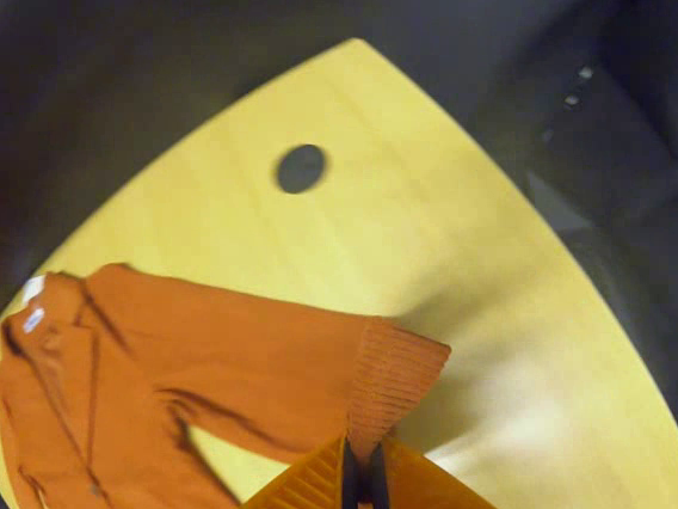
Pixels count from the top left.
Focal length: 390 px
What is the true 3D distance from the spot at (448, 462) to the spot at (402, 433)? Tell me briefly.

The distance is about 1.6 inches.

the spot at (153, 507) vs the spot at (629, 449), which is further away
Tell me briefly.

My answer is the spot at (153, 507).

depth of the spot at (486, 308)
Tell me briefly.

9.6 inches or so.

Estimate the camera's range to the spot at (552, 289). Tell me briefly.

The spot at (552, 289) sits about 9.2 inches away.

What's the camera's distance to the spot at (125, 435)? Tell me briefly.

Approximately 11.4 inches.

What's the distance between the spot at (153, 507) and the spot at (552, 289)? Tell me briefly.

~16.5 inches

